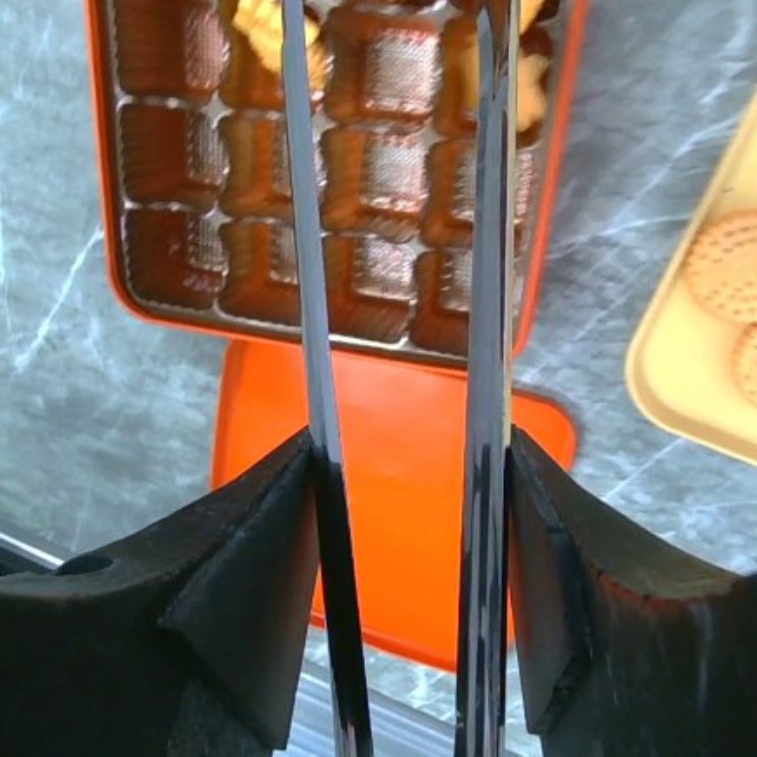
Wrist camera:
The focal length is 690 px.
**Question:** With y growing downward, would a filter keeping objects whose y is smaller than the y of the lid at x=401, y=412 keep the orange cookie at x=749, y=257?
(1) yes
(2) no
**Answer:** 1

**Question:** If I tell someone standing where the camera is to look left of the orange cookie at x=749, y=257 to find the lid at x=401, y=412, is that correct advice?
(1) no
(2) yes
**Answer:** 2

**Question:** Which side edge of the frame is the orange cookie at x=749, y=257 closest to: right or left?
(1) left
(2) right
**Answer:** 2

